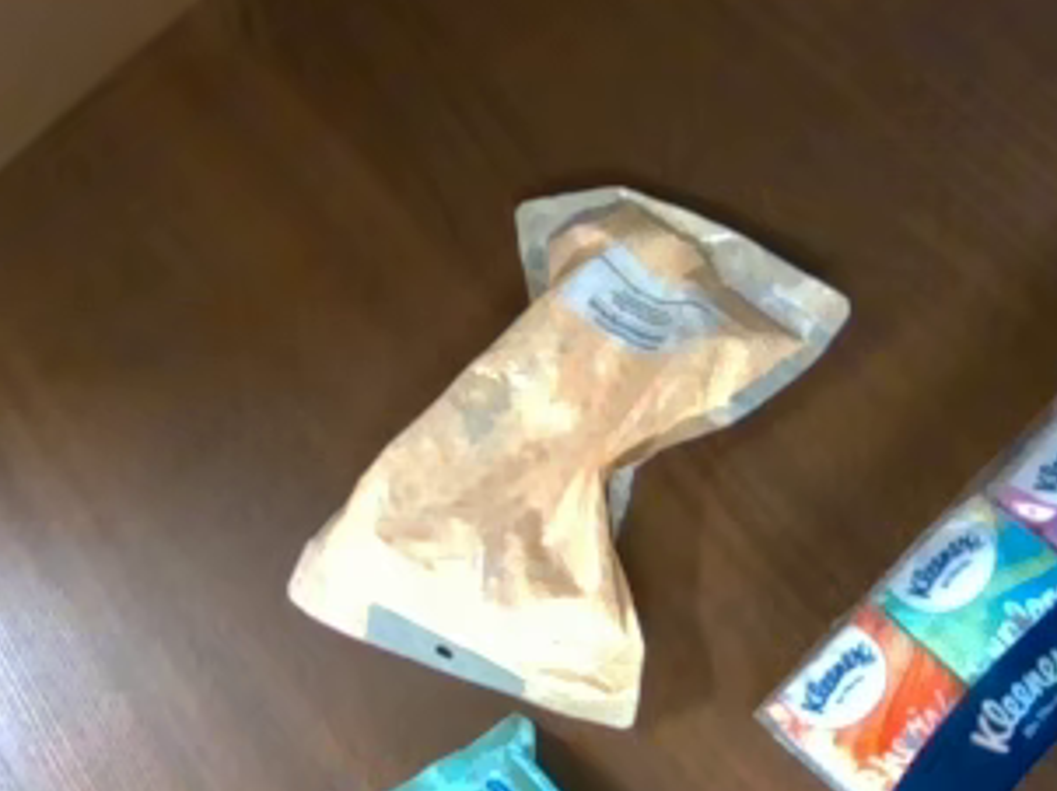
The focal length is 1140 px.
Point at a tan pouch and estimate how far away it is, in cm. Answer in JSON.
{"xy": [456, 568], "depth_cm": 44.8}
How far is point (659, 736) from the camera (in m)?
0.440
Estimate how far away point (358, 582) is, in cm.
46.6
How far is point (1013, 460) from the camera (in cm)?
39.1
